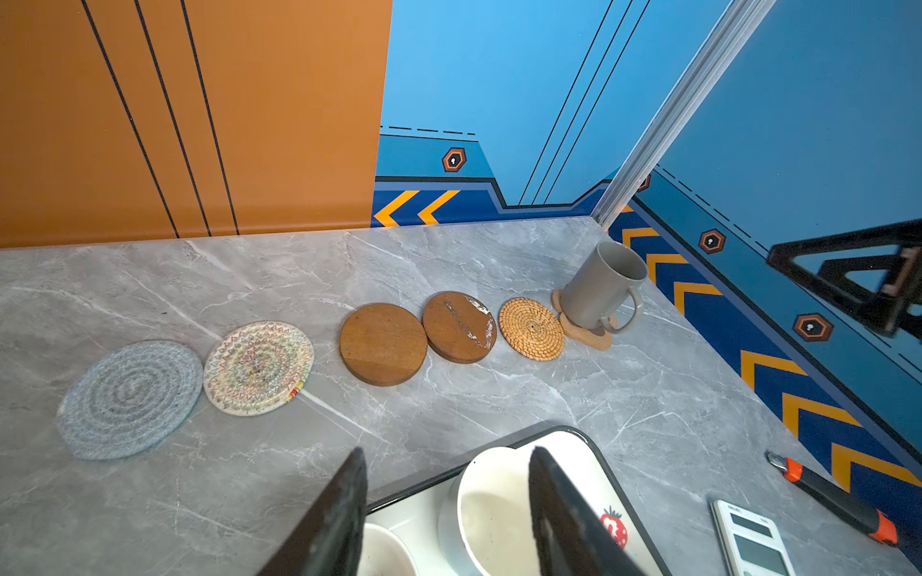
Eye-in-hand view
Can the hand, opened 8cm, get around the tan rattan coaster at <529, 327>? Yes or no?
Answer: No.
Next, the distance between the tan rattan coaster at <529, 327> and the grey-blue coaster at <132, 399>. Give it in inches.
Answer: Straight line: 18.4in.
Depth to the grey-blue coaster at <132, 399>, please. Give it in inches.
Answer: That's 12.0in.
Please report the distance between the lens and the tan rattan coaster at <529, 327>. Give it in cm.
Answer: Roughly 49.8cm.
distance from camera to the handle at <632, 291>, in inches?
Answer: Maybe 17.7in.
